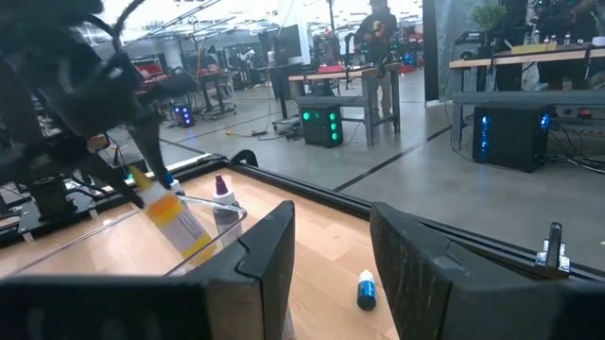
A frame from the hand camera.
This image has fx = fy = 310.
<question>Operator check: the small bottle at pixel [366, 286] left or right of TCP? Use a full sentence.</question>
<answer>Relative to the gripper, the small bottle at pixel [366, 286] is on the right.</answer>
<question>remaining gripper advance to the small bottle at pixel [366, 286]? Use a full sentence.</question>
<answer>Along where the gripper points, the separation between its tips and the small bottle at pixel [366, 286] is 154 mm.</answer>
<question>From the hand camera, give the small bottle at pixel [366, 286]'s vertical offset from the gripper centerline. Use a full sentence.</question>
<answer>Measured in the wrist cam image, the small bottle at pixel [366, 286]'s vertical distance from the end effector's aim line is 168 mm down.</answer>
